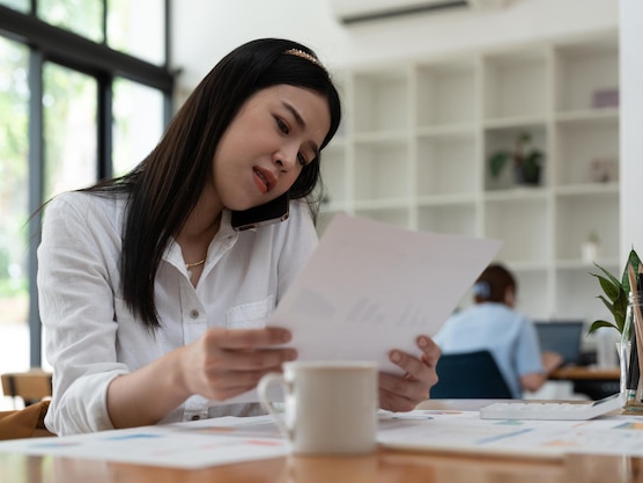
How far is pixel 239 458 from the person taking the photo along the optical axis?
89cm

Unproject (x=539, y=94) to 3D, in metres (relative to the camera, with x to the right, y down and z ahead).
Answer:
(1.49, -1.01, 6.76)

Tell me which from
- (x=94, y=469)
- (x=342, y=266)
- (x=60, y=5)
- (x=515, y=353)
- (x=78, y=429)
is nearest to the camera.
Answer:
(x=94, y=469)

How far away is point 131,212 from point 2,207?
4661 mm

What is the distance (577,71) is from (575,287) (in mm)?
1461

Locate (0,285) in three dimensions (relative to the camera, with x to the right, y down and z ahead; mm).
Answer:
(-1923, 263, 5960)

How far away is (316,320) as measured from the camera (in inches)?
42.2

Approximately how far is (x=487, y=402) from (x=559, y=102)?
519 cm

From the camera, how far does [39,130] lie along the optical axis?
620 centimetres

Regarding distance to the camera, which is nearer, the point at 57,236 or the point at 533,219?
the point at 57,236

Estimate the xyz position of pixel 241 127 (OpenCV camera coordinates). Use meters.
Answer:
(-0.14, -0.19, 1.68)

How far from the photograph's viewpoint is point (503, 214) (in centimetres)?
687

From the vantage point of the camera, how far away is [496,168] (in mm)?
6655

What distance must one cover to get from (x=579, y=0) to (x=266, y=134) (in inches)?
203

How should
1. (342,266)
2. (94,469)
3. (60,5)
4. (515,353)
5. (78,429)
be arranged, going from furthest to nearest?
1. (60,5)
2. (515,353)
3. (78,429)
4. (342,266)
5. (94,469)

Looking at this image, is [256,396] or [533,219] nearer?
[256,396]

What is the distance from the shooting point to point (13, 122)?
6.09 m

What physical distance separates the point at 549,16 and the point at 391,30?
1117 mm

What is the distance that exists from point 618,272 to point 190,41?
368cm

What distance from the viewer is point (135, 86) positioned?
24.4ft

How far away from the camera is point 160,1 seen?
784 centimetres

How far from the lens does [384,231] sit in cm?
104
